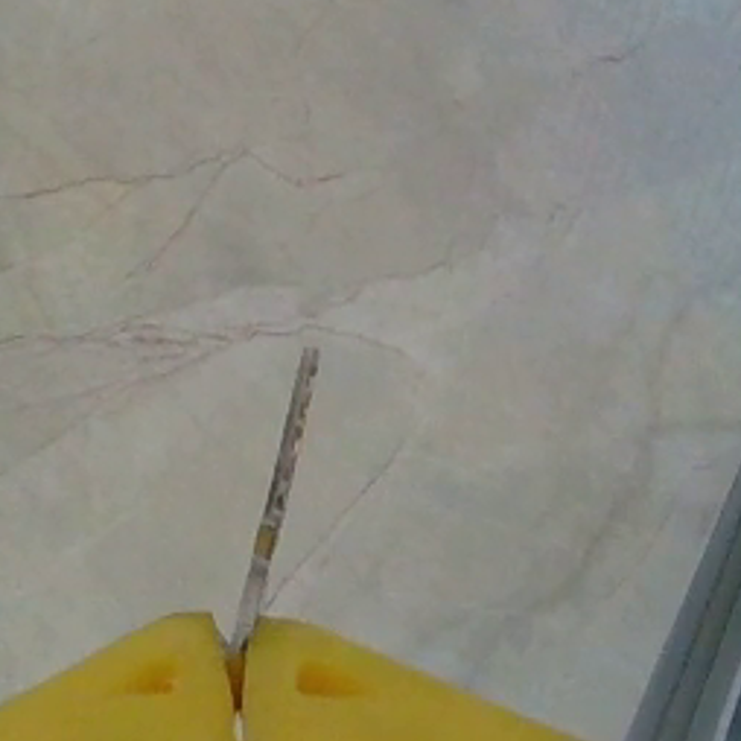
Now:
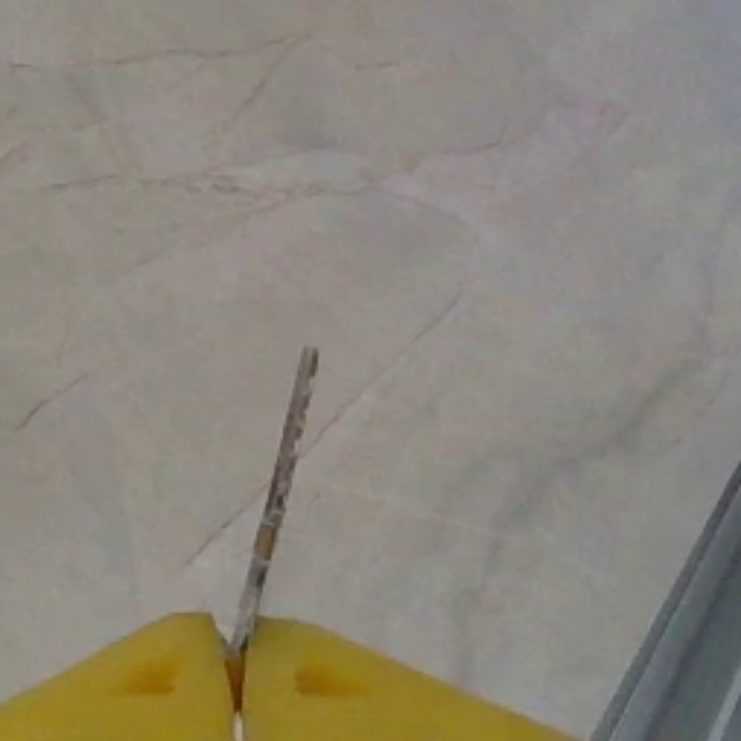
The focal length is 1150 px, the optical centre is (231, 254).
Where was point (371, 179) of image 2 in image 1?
[312, 315]
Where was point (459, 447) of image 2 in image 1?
[402, 620]
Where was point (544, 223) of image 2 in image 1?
[491, 348]
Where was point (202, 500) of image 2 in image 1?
hidden
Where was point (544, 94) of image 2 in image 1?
[492, 202]
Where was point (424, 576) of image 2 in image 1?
out of view
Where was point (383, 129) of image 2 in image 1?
[325, 255]
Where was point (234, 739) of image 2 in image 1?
on the gripper
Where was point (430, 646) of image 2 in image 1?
out of view
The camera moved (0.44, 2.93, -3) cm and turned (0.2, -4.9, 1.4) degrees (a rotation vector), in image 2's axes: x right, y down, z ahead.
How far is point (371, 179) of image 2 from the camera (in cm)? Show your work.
Same point in image 1: (312, 315)
Lens distortion: small
Without the rotation = (312, 315) rotated by (-0.2, 4.9, -1.4) degrees = (413, 316)
Shift in y = 316 - 179 = 137 px
Pixels from centre = 316 - 254 = 62 px
Depth = (focal length * move down - pixels from centre * move ahead) / shift = (1150 * 2.93 - 62 * (-3)) / 137 = (3369.5 - (-186)) / 137 = 3555.5 / 137 = 26.0 cm
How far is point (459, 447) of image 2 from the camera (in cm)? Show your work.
Same point in image 1: (402, 620)
Lens distortion: small
Without the rotation = (402, 620) rotated by (-0.2, 4.9, -1.4) degrees = (513, 625)
Shift in y = 625 - 447 = 178 px
Pixels from centre = 625 - 254 = 371 px
Depth = (focal length * move down - pixels from centre * move ahead) / shift = (1150 * 2.93 - 371 * (-3)) / 178 = (3369.5 - (-1113)) / 178 = 4482.5 / 178 = 25.2 cm
